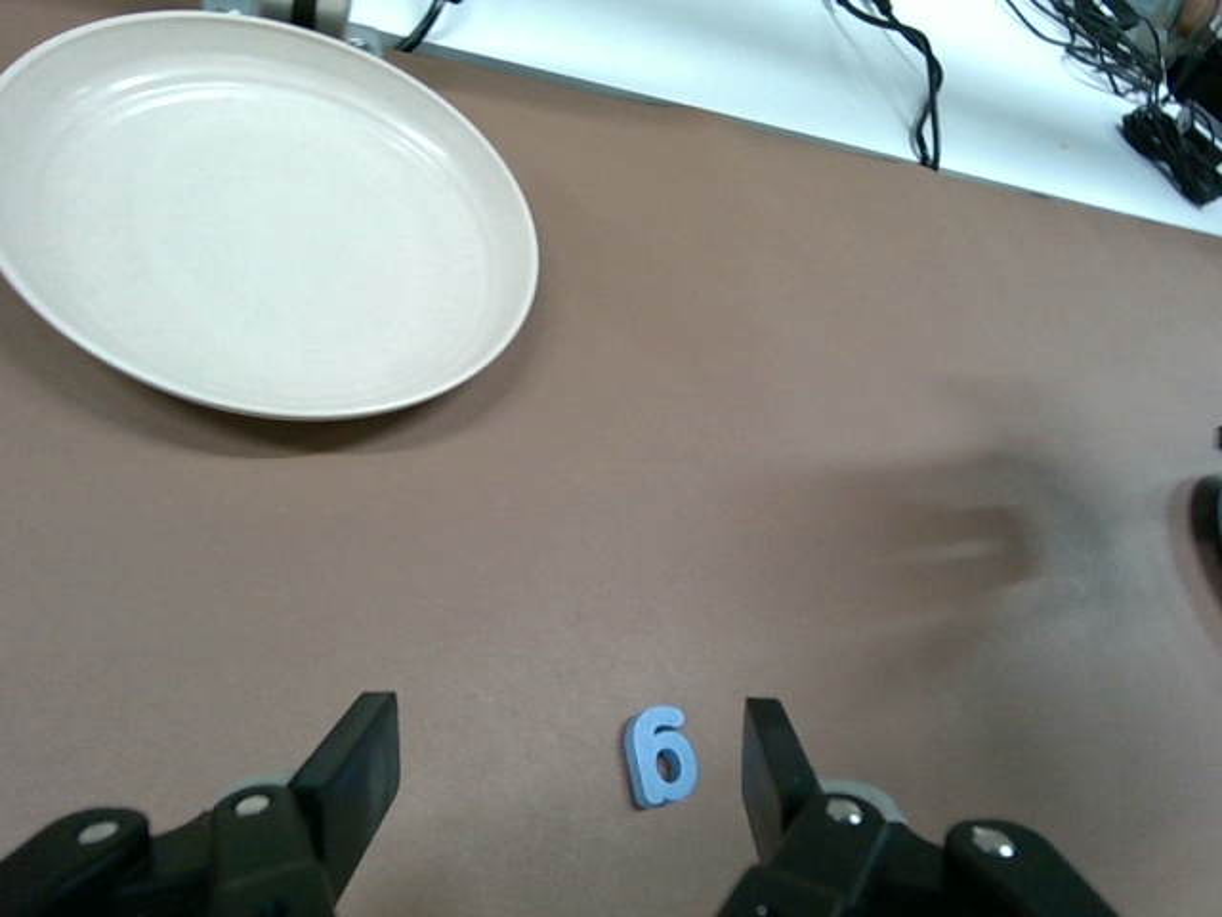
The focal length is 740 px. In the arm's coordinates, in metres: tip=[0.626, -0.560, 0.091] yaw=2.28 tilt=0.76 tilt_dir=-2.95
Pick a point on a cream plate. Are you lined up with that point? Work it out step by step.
Cream plate: at (249, 211)
Going straight down, the gripper lands at: (462, 801)
Offset right in the picture ≈ -0.114 m
Offset up in the picture ≈ 0.215 m
Picture right, in the arm's axes = (cos(yaw), sin(yaw)) = (cos(2.28), sin(2.28)) = (-0.651, 0.759)
Picture up, in the arm's axes = (-sin(yaw), cos(yaw)) = (-0.759, -0.651)
Move = offset right × picture right + offset up × picture up = -0.114 × (-0.651, 0.759) + 0.215 × (-0.759, -0.651) = (-0.089, -0.226) m
New position = tip + move = (0.626, -0.560) + (-0.089, -0.226) = (0.537, -0.786) m
Distance to move = √((-0.089)² + (-0.226)²) = 0.243 m
Lined up (within 0.02 m)? 0.243 ≥ 0.02, so no
